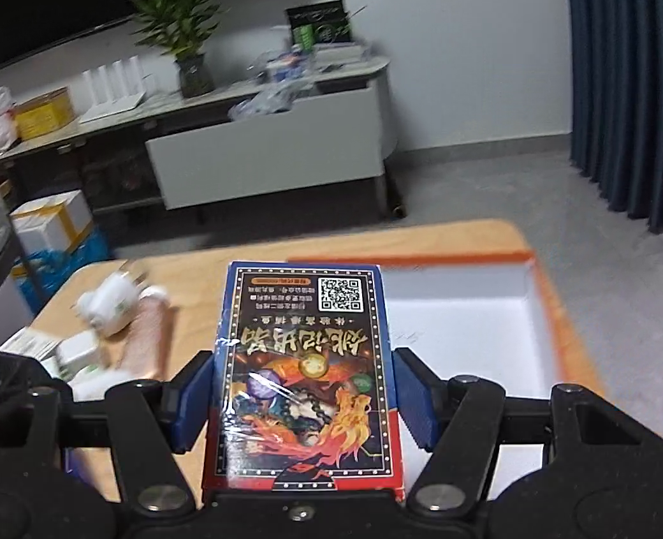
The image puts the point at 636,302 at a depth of 918mm.
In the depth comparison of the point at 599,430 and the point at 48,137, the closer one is the point at 599,430.
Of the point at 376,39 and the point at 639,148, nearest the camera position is the point at 639,148.
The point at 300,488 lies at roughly 109mm from the camera.
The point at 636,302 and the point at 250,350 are 1064mm apart.
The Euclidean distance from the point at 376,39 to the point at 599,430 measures 1601mm.
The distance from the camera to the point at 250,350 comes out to 135mm.
